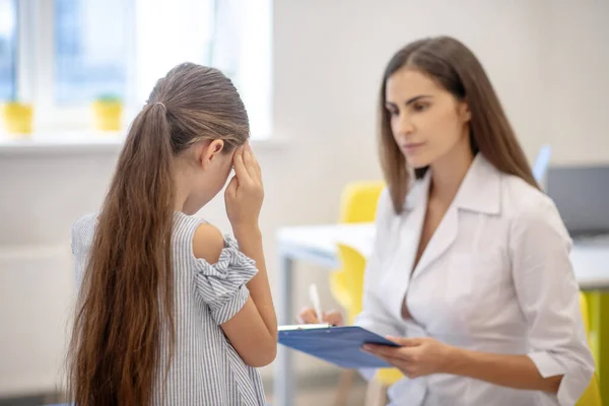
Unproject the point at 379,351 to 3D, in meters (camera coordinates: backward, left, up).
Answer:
(-1.75, -0.15, -0.29)

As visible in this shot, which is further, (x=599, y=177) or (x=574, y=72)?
(x=574, y=72)

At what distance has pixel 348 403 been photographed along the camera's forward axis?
4.09m

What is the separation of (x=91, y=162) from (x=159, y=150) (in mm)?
2729

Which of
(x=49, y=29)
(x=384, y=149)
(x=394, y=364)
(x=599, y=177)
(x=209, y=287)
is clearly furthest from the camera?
(x=49, y=29)

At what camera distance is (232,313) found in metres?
1.30

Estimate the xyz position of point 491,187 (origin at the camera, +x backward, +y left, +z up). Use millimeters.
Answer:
(-1961, -410, 34)

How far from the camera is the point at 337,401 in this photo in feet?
13.4

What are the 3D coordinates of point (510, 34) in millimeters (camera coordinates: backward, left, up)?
(-4656, -1069, 879)

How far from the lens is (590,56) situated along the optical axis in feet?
15.3

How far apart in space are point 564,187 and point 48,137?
87.9 inches

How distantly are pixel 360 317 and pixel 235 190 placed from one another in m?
0.87

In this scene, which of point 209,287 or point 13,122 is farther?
point 13,122

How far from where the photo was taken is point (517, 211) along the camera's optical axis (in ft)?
6.16

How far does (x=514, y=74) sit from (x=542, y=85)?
18cm

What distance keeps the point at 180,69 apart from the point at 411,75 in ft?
2.47

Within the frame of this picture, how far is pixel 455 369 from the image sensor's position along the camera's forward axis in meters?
1.81

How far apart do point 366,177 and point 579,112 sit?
122 centimetres

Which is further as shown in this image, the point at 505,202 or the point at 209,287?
the point at 505,202

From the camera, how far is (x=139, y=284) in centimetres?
129

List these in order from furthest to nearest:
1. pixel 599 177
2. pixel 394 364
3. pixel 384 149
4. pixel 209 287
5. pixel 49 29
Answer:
pixel 49 29, pixel 599 177, pixel 384 149, pixel 394 364, pixel 209 287

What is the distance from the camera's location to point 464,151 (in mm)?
2049

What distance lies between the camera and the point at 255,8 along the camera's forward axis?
4.31m
